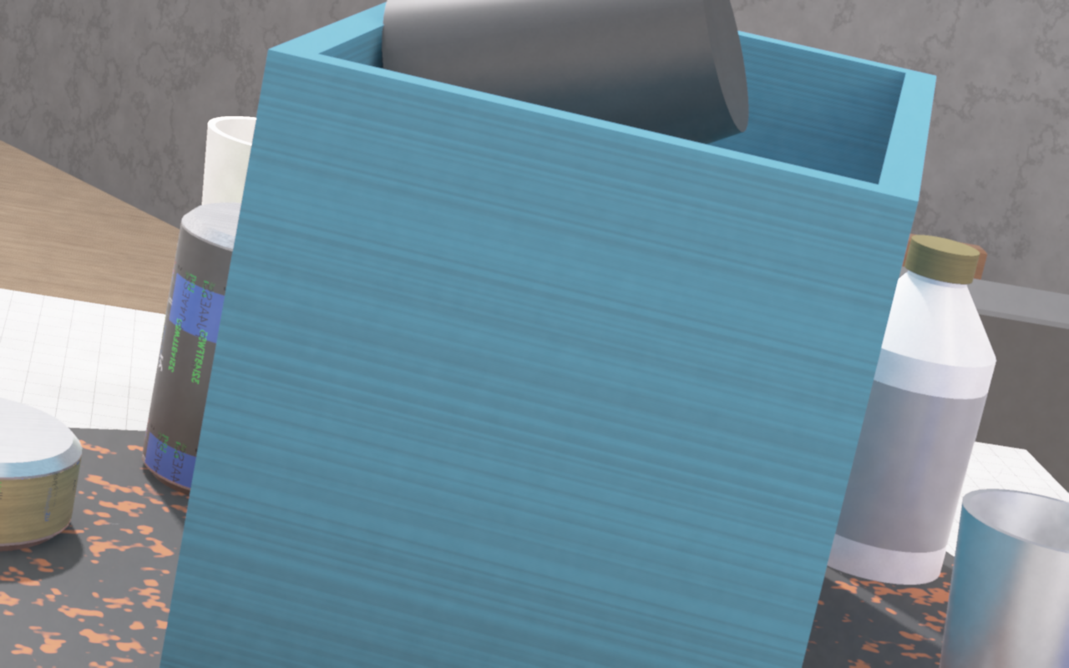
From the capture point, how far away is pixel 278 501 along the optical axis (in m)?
0.772

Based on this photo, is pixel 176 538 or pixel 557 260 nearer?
pixel 557 260

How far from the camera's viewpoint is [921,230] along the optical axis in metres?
3.546

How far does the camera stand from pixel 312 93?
74.0cm

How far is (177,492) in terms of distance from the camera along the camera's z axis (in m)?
0.992

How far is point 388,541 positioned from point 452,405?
0.050 meters

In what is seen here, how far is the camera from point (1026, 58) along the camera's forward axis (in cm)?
340.8

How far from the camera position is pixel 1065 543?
926 millimetres

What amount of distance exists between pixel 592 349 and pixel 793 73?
0.966ft

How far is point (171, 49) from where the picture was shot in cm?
476.7

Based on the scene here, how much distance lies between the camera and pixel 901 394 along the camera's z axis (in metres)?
1.041

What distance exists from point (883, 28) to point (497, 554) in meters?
2.909

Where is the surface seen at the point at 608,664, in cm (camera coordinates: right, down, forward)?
(2.3, 10.3, 76.4)

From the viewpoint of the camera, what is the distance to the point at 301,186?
2.451 ft

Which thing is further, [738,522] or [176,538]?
[176,538]

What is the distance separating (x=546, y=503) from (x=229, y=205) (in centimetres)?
30.4

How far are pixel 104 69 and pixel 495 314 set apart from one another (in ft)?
14.098

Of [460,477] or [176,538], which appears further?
[176,538]

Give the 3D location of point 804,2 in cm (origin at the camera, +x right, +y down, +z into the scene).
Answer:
(40.6, -49.8, 367.6)

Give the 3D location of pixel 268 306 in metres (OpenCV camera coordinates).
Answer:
(-0.082, -0.008, 0.758)

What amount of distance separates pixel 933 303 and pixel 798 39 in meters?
2.687
